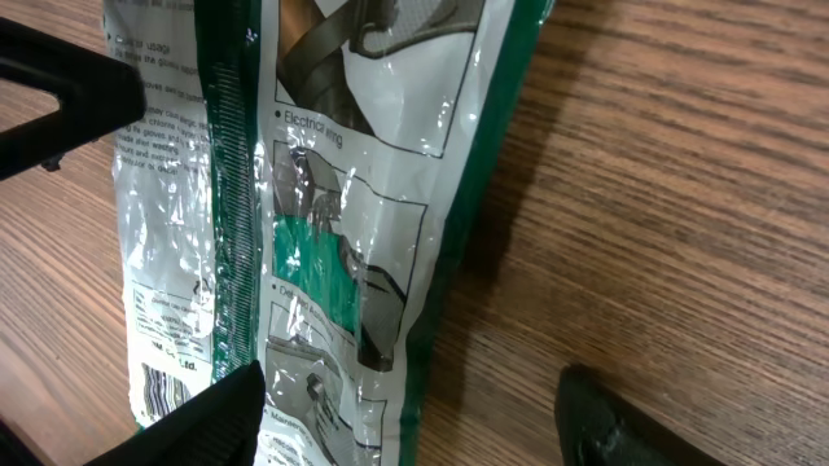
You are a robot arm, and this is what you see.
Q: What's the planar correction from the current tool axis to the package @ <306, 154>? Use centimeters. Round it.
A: 2 centimeters to the left; 5 centimeters up
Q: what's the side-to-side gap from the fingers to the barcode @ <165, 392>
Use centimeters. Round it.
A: 10 centimeters to the left
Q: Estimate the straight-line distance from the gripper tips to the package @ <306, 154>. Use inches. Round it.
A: 2 inches
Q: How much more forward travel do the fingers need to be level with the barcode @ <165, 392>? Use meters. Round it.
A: 0.05 meters
